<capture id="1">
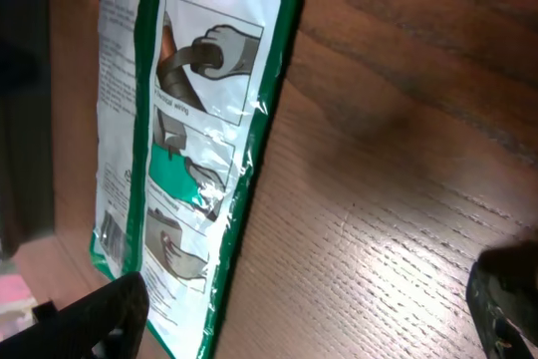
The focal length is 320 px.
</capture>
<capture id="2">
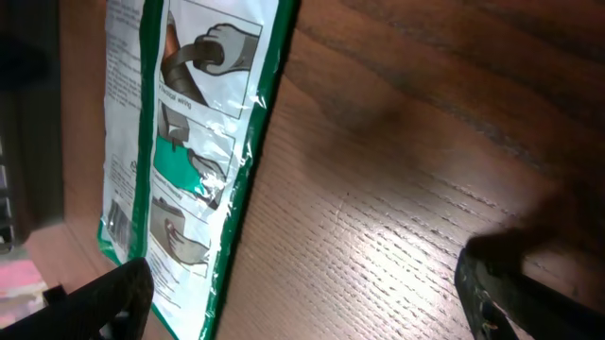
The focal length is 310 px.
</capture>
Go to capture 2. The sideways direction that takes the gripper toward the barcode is left.
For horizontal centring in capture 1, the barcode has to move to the right.
